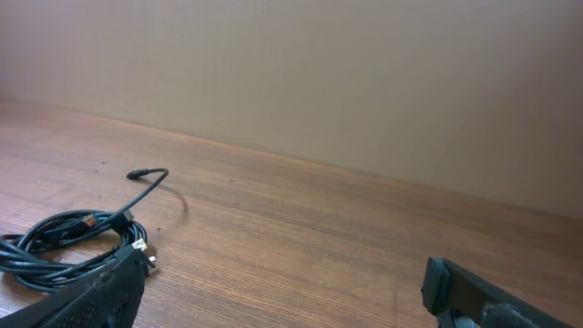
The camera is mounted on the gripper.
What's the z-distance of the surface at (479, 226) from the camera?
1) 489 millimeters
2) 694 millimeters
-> 1) 489 millimeters
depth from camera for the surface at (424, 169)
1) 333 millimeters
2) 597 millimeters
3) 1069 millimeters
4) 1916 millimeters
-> 2) 597 millimeters
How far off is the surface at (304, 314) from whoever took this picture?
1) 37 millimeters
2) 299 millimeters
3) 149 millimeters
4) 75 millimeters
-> 2) 299 millimeters
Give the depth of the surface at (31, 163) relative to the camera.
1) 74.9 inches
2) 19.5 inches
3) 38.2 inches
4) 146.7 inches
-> 2) 19.5 inches
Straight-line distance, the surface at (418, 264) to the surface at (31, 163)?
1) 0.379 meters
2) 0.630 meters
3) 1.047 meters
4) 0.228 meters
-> 2) 0.630 meters
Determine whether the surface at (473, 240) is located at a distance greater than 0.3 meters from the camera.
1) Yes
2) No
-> 1) Yes
